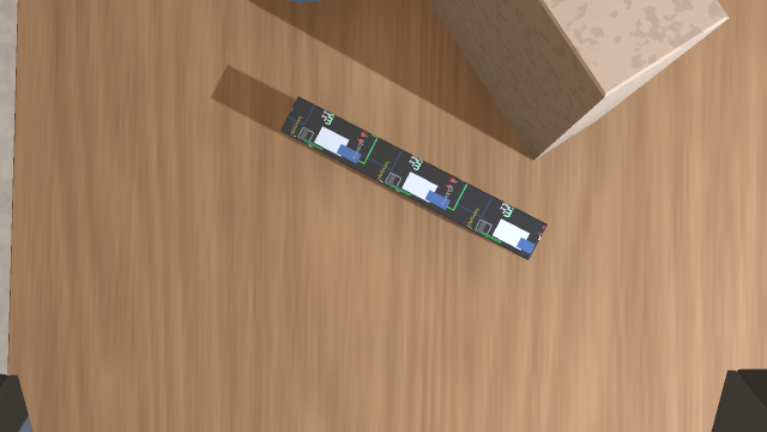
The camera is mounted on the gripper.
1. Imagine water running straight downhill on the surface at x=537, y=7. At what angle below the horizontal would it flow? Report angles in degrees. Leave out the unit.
89
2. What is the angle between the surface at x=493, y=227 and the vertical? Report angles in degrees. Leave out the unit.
90
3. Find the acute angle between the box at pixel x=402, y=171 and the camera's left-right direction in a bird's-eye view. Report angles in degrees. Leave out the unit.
28
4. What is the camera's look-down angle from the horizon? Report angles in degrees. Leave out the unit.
83
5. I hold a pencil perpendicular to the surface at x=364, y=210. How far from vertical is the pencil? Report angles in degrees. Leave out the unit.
0
